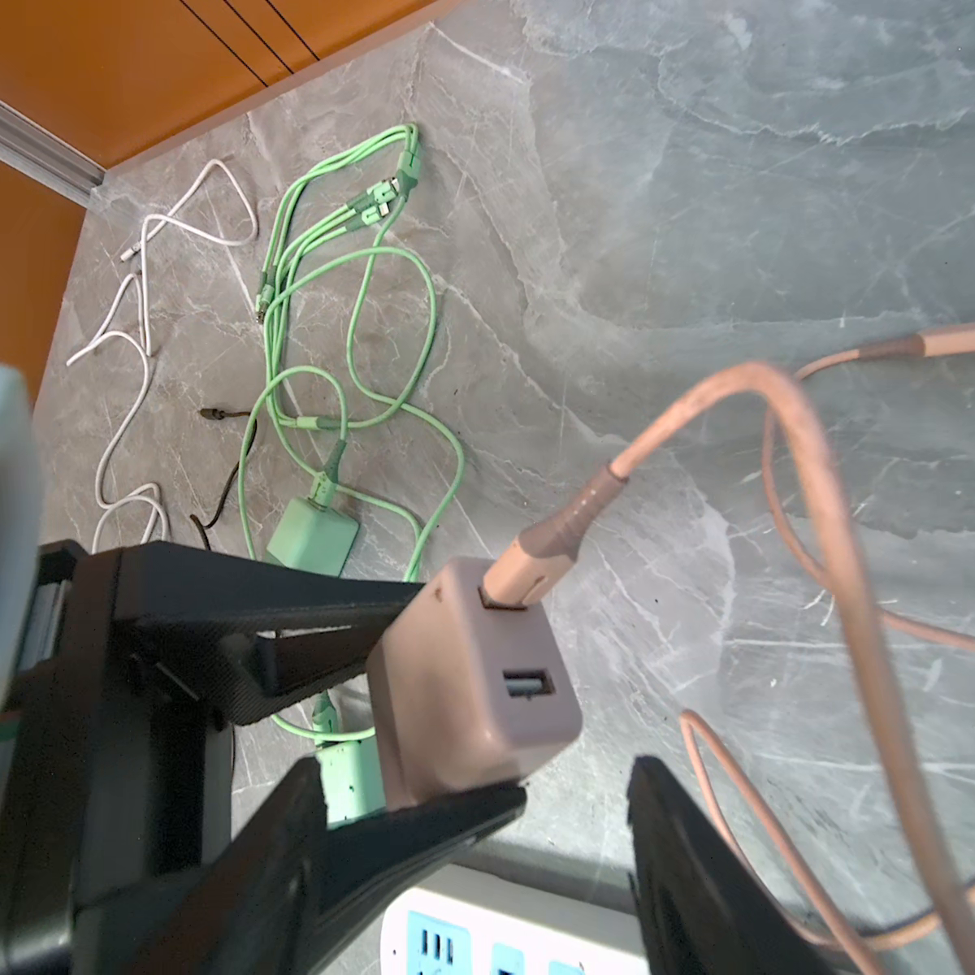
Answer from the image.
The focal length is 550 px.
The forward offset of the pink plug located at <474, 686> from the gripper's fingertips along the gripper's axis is 14 mm.
